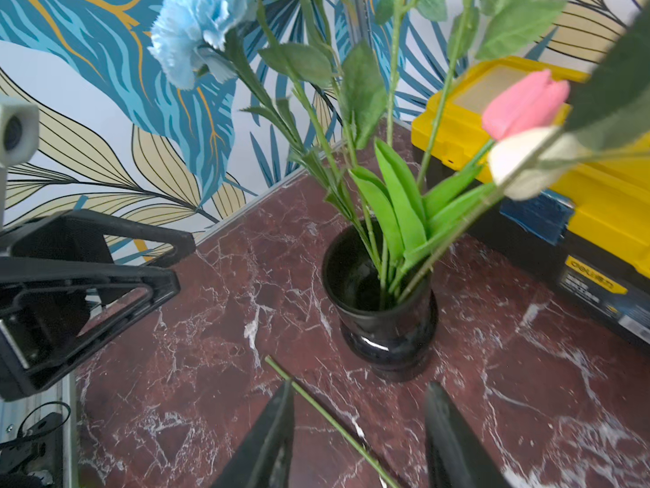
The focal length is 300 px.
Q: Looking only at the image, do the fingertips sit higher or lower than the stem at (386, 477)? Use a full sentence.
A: The fingertips are higher in the image.
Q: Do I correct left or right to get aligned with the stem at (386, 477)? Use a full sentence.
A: The side of the gripper that the stem at (386, 477) is on is the right.
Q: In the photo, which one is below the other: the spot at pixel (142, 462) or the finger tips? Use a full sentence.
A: The spot at pixel (142, 462) appears below the finger tips in the photo.
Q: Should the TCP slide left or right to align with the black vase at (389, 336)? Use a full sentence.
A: Measured against the claw, the black vase lies right.
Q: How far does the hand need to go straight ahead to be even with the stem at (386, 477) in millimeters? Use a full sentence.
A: The axial distance from the jaws to the stem at (386, 477) is 101 millimetres.
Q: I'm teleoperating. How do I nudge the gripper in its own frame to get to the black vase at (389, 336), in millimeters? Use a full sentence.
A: The hand-frame displacement from the fingertips to the black vase at (389, 336) is 26 millimetres right, 110 millimetres down and 130 millimetres forward.
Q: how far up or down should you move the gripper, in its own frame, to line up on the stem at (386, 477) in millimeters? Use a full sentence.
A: In the wrist view, the vertical jog that puts the tool tip in line with the stem at (386, 477) is 260 millimetres down.
